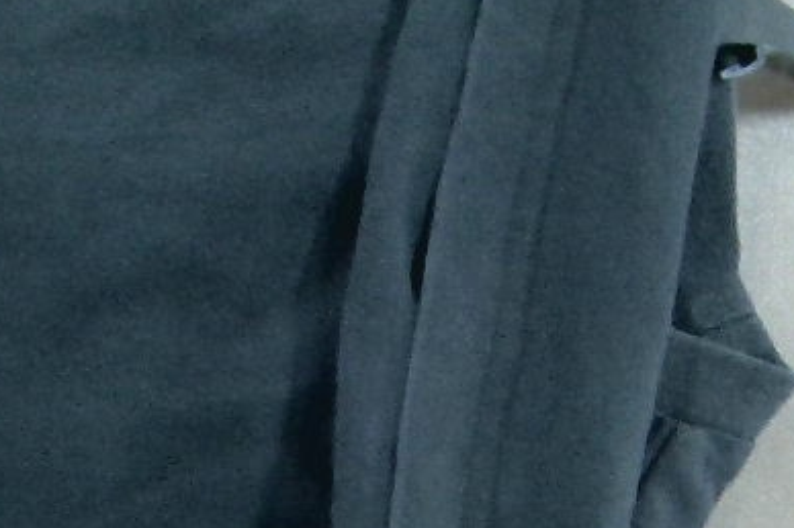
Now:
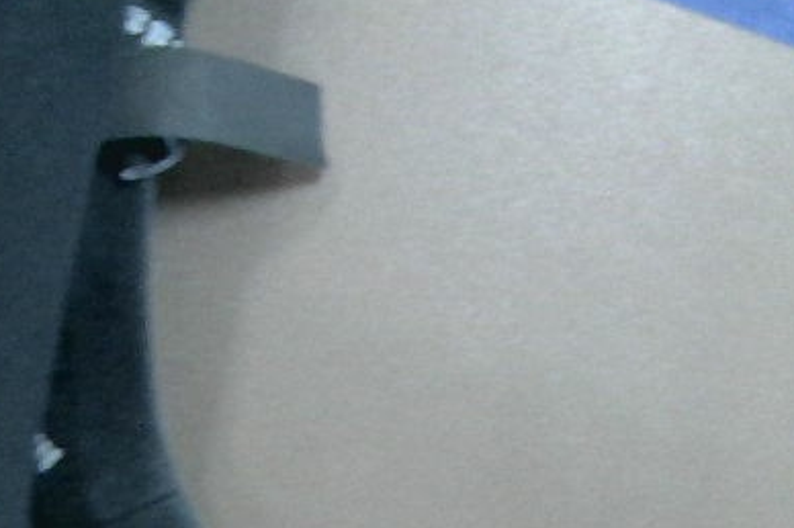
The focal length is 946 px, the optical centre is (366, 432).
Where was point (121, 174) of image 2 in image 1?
[721, 73]
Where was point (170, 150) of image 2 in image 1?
[757, 56]
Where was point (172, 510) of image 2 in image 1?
[754, 326]
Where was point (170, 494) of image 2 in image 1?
[751, 314]
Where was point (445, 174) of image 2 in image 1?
out of view
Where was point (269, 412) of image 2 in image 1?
out of view
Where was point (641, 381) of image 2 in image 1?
out of view
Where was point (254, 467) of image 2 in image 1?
out of view
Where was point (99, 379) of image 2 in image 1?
[700, 221]
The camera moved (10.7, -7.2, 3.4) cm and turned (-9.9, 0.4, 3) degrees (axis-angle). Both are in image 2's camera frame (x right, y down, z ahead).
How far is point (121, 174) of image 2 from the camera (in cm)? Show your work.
In image 1: (721, 73)
Lens distortion: small
Without the rotation = (721, 73) rotated by (9.9, -0.4, -3) degrees = (719, -148)
Parallax in x = 719 - 121 = 598 px
Pixels from centre = 719 - 366 = 353 px
Depth = (focal length · move right - pixels from centre · move ahead) / parallax = (946 · 10.7 - 353 · 3.4) / 598 = (10122.2 - 1200.2) / 598 = 8922 / 598 = 14.9 cm
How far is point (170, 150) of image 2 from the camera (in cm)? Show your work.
In image 1: (757, 56)
Lens distortion: small
Without the rotation = (757, 56) rotated by (9.9, -0.4, -3) degrees = (759, -170)
Parallax in x = 759 - 170 = 589 px
Pixels from centre = 759 - 366 = 393 px
Depth = (focal length · move right - pixels from centre · move ahead) / parallax = (946 · 10.7 - 393 · 3.4) / 589 = (10122.2 - 1336.2) / 589 = 8786 / 589 = 14.9 cm
